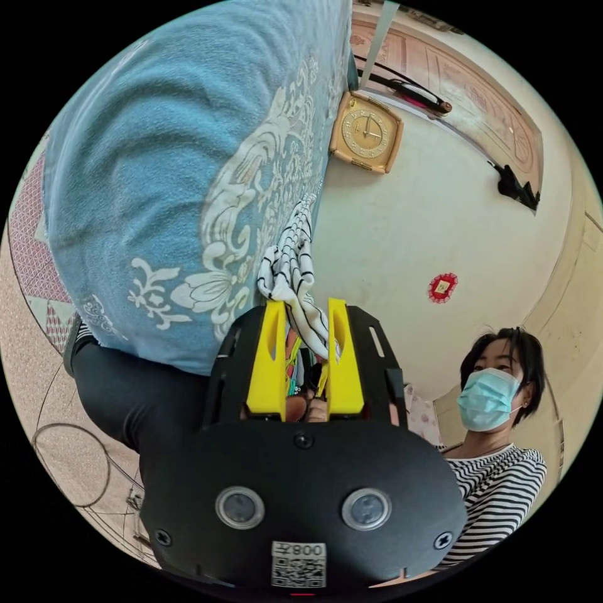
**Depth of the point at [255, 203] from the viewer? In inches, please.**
About 4.9 in.

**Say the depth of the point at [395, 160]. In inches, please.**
About 32.0 in.

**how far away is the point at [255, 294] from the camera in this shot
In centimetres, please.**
About 19.4 cm.

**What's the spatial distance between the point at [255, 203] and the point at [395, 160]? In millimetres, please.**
About 1282 mm.

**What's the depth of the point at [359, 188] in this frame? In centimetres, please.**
About 98.2 cm.

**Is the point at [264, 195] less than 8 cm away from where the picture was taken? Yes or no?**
No.

